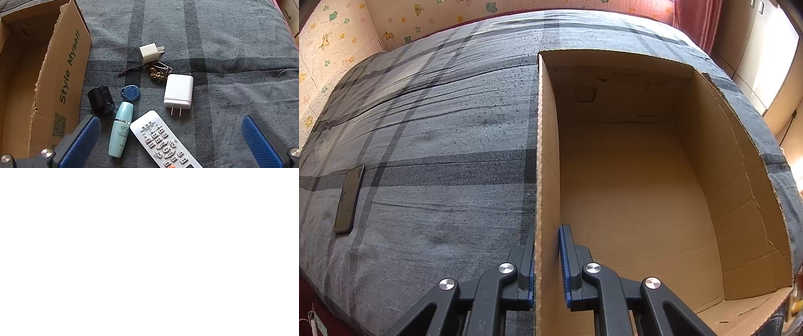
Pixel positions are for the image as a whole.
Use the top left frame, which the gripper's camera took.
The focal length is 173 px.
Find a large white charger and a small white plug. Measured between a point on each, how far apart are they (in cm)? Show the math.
Large white charger: at (179, 92), depth ≈ 26.0 cm
Small white plug: at (149, 53), depth ≈ 29.5 cm
Difference across the image ≈ 7.9 cm
Depth difference = 29.5 - 26.0 = 3.5 cm
Straight-line distance = √(difference across the image² + depth difference²) = √(7.9² + 3.5²) = 8.6 cm
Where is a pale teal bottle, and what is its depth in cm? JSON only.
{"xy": [120, 129], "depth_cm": 22.9}
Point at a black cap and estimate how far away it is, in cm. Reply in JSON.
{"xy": [100, 100], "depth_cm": 24.1}
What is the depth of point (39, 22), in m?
0.26
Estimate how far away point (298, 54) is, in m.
0.32
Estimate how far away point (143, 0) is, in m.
0.39
